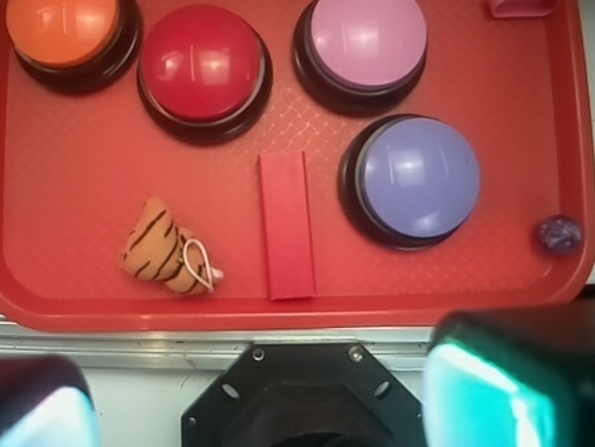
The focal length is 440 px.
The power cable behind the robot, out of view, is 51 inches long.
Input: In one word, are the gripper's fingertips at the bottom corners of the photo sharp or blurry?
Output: Blurry
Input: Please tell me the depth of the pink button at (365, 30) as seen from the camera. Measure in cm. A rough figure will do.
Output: Approx. 27cm.
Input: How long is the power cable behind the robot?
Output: The power cable is 51 inches long.
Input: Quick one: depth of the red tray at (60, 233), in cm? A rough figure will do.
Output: Approx. 28cm.
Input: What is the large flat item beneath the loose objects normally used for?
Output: Carrying or serving things
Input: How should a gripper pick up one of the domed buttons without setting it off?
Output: Grip it by the sides of its black base and avoid pressing down on the dome.
